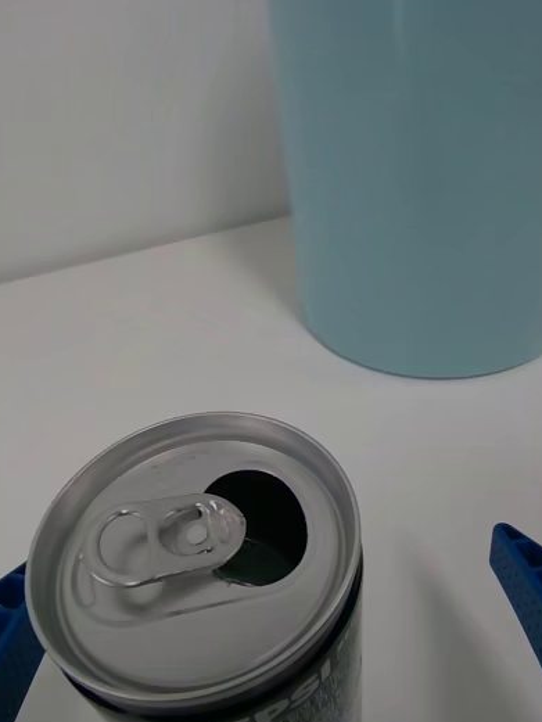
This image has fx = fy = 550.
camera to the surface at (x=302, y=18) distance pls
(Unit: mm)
195mm

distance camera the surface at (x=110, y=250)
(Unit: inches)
16.0in

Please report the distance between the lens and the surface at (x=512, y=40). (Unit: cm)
17.2cm

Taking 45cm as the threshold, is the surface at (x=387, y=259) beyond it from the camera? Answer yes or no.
no

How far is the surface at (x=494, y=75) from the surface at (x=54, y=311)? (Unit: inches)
11.0in

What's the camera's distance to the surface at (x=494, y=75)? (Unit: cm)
17.9cm

